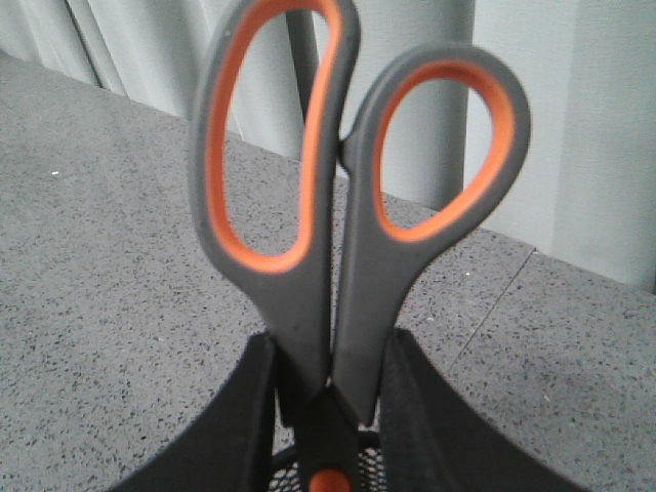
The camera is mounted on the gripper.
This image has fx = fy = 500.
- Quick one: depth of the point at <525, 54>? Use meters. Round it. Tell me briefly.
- The range from the camera to the point at <525, 54> is 0.28 m.
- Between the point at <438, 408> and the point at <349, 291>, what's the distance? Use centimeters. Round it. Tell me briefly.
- The point at <438, 408> and the point at <349, 291> sit about 4 cm from each other.
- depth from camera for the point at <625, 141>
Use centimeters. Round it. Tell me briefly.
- Looking through the camera, the point at <625, 141> is about 28 cm away.
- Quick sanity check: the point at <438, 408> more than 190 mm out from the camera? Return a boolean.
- false
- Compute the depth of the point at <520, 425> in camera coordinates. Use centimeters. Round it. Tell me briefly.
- Measured from the camera, the point at <520, 425> is 25 cm away.
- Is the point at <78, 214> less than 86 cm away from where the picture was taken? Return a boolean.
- true
